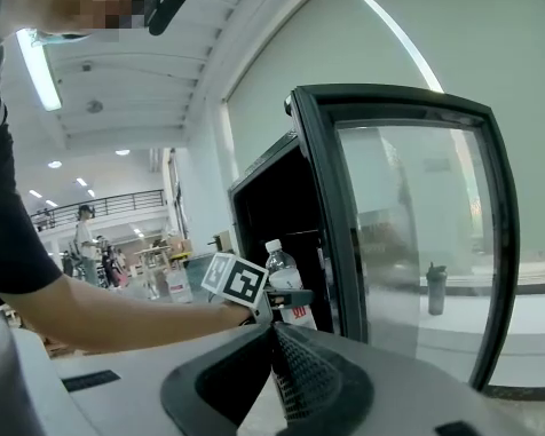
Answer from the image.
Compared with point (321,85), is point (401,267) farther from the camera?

Yep

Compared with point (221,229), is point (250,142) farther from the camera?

Nope

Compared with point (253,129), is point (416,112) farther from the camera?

Nope

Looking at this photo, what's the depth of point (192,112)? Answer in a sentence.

It's roughly 239 centimetres from the lens.

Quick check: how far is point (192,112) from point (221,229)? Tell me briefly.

approx 192 centimetres

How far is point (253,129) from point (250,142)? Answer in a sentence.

I'd say 14 centimetres.

